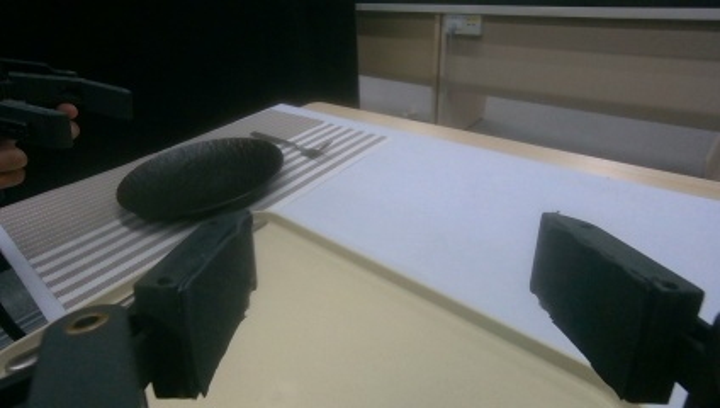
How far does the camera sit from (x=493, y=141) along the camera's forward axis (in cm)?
59.2

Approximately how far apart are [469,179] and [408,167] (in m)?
0.08

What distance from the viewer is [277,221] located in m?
0.41

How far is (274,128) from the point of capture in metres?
0.66

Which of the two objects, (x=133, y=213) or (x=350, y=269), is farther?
(x=133, y=213)

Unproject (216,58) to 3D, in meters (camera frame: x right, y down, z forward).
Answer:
(-0.274, -0.278, 0.705)

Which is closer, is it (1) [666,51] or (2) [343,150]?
(2) [343,150]

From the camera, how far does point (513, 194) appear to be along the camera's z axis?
0.44 meters

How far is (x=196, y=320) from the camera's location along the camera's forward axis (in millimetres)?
68

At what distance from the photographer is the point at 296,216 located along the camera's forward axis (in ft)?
1.39

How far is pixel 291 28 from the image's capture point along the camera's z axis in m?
0.81

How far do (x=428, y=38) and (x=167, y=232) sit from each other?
1.38 m

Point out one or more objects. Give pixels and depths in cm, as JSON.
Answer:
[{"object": "black textured plate", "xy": [199, 174], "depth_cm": 51.9}, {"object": "fork", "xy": [292, 143], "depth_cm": 58.9}, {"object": "beige tray", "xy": [357, 332], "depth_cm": 28.1}]

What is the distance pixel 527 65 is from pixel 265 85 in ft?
3.33

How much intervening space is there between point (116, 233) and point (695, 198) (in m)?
0.66

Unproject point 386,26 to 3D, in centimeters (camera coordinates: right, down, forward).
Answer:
(11.5, -75.3, 156.5)

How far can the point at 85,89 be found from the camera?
305 mm

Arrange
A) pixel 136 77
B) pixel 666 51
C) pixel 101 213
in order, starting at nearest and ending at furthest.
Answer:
pixel 101 213 → pixel 136 77 → pixel 666 51
